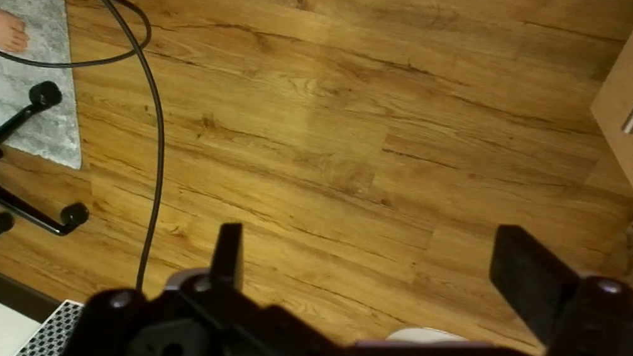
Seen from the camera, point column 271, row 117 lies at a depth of 40 inches.
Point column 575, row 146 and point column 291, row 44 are 22 inches apart.
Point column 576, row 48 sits 31 inches from the camera.
